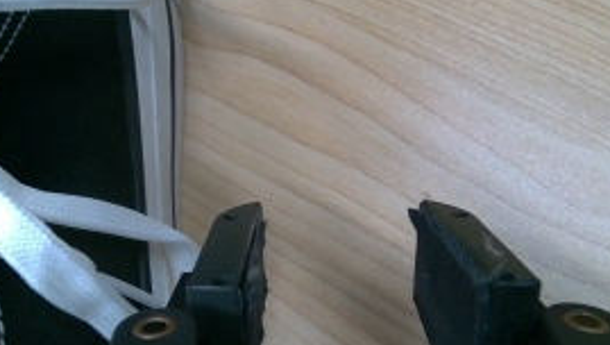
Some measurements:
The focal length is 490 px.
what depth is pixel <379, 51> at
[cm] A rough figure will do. 16 cm
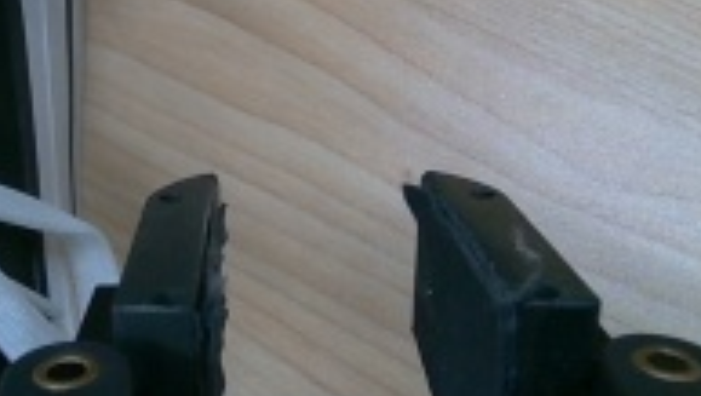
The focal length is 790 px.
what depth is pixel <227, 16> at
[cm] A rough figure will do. 19 cm
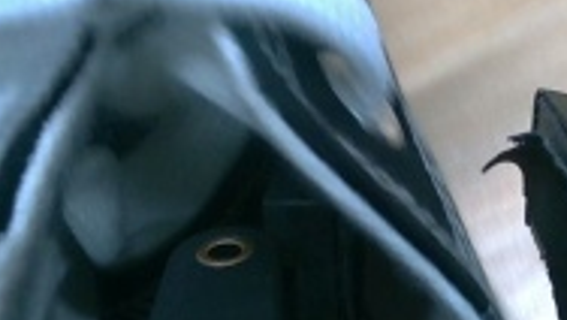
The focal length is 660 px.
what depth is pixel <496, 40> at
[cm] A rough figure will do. 14 cm
